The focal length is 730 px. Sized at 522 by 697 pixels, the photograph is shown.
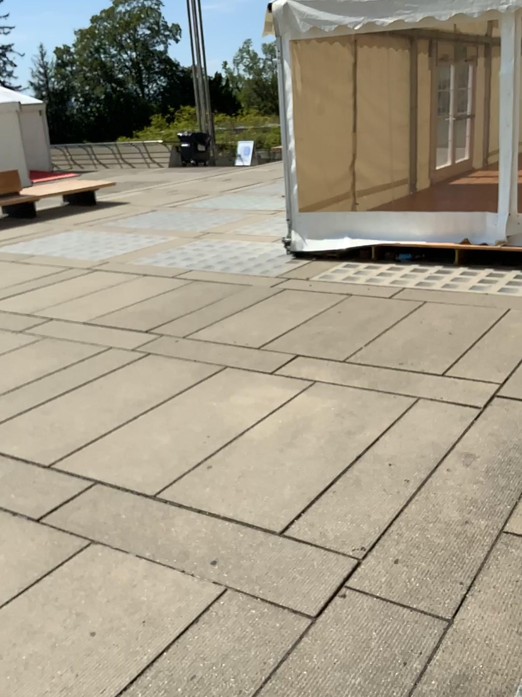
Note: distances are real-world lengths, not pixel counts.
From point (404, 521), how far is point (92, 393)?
2536 mm

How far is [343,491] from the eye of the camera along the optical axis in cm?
348

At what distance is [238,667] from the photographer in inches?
96.2

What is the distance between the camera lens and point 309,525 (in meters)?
3.23

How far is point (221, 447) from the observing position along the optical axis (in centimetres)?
402

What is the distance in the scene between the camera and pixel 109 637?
8.67 feet

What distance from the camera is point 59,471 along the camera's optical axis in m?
3.94

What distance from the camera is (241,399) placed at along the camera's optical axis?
4593 millimetres

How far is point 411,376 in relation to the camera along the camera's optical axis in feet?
15.7

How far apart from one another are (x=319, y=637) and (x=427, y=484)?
1167mm

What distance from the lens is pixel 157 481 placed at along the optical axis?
3.73 metres

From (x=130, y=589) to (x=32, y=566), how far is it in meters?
0.50

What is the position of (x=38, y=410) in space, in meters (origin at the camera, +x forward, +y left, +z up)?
(4.76, 1.44, -0.40)

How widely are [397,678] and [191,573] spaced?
989 mm

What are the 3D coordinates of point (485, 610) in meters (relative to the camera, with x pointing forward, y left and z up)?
(2.61, -0.82, -0.96)

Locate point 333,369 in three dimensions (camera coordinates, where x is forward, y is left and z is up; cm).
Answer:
(497, -50, -15)
